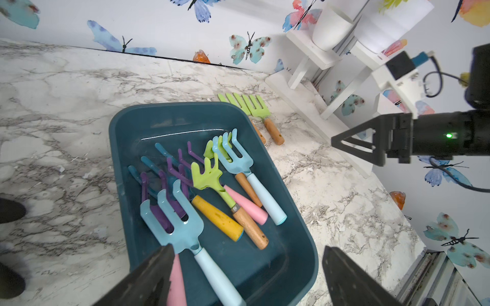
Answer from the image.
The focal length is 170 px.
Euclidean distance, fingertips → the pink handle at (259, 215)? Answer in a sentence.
That's about 0.238 meters.
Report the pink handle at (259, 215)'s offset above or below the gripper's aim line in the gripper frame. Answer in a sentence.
You'd move 0.153 meters down.
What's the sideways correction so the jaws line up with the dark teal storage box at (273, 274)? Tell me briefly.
0.045 meters to the right, roughly.
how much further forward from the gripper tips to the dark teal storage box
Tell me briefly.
Something like 0.116 meters.
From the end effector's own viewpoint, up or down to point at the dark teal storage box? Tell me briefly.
Down, in its own frame.
